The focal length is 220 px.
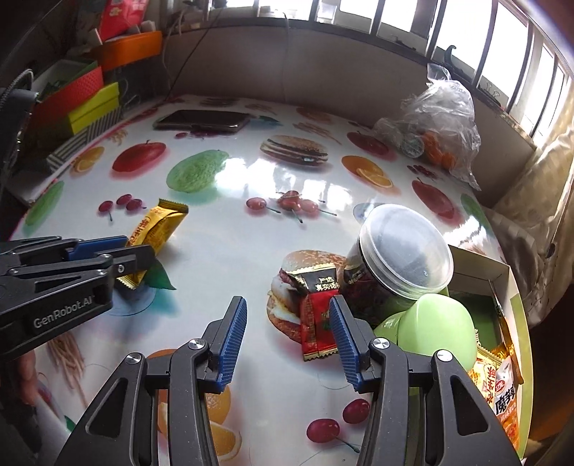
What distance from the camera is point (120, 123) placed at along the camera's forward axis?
326mm

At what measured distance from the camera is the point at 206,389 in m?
0.064

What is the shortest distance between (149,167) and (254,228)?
0.564 feet

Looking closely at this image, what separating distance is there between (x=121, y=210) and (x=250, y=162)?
0.521 ft

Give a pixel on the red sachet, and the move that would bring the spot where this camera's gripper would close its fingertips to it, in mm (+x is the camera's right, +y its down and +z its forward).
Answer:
(318,324), offset (19, 16, 6)

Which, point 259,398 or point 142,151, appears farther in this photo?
point 142,151

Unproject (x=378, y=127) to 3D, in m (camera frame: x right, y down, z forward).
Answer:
(0.179, -0.226, 0.360)

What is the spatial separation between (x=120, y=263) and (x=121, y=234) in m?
0.084

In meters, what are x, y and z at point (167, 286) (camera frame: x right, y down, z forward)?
(-0.088, 0.031, 0.145)

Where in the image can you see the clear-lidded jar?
(404,253)

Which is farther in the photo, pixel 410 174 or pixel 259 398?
pixel 410 174

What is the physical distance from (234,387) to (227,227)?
12.8 cm

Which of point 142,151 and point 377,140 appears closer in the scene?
point 142,151

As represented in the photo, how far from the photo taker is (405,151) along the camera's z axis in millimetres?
357

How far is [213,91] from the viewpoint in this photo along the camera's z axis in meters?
0.443

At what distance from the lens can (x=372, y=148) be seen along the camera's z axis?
338mm

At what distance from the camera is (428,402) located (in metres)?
0.051

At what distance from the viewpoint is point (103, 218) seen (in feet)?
0.562

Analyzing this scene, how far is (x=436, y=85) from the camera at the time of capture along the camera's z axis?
0.799 feet
